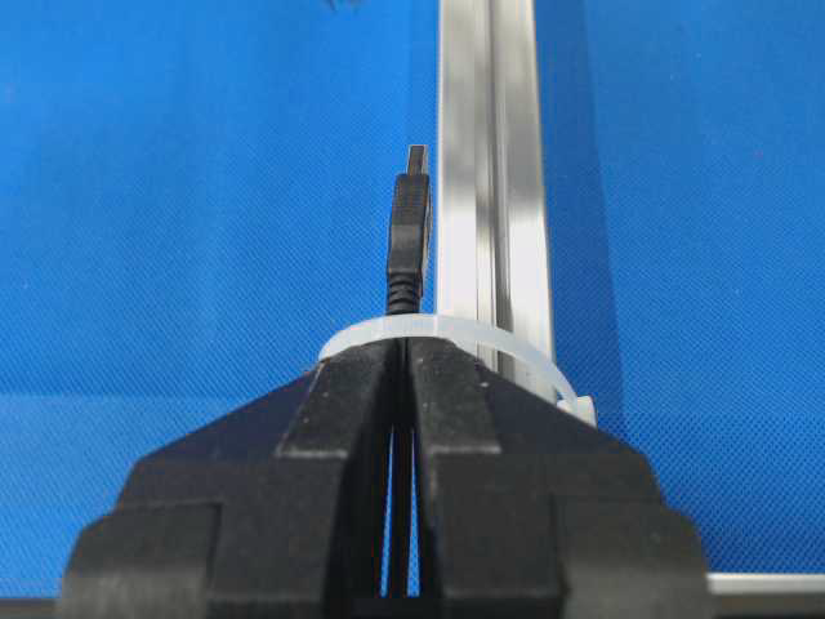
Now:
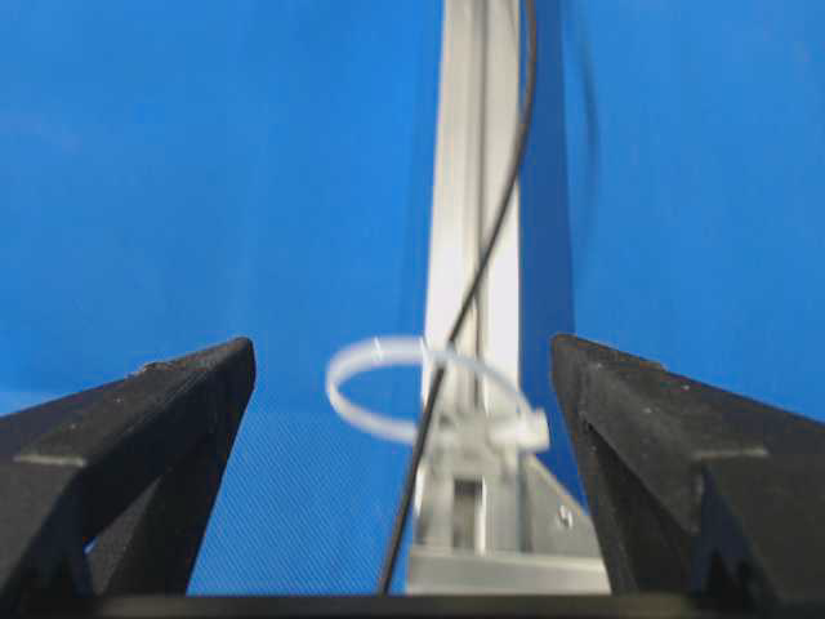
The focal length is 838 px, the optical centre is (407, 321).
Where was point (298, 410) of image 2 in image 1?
hidden
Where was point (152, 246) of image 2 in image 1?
[97, 223]
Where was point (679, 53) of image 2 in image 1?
out of view
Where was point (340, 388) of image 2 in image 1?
hidden
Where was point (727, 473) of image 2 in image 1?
on the gripper
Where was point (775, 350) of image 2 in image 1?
out of view
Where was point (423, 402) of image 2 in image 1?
hidden
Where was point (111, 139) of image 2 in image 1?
[43, 100]
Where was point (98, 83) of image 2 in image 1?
[26, 35]
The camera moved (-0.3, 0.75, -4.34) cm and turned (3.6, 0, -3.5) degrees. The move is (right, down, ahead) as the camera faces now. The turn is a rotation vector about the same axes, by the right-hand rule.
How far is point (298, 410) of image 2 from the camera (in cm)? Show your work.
Same point in image 1: hidden, so can't triangulate
Depth: about 27.9 cm
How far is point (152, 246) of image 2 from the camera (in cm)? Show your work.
Same point in image 1: (97, 223)
Lens distortion: small
Without the rotation = (97, 223) rotated by (-3.6, 0, 3.5) degrees = (104, 257)
Shift in x = 104 - 152 = -48 px
Pixels from centre = 104 - 407 = -303 px
Depth = (focal length * move right - pixels from centre * move ahead) / shift = (838 * (-0.3) - (-303) * (-4.34)) / (-48) = (-251.4 - 1315.02) / (-48) = -1566.42 / (-48) = 32.6 cm
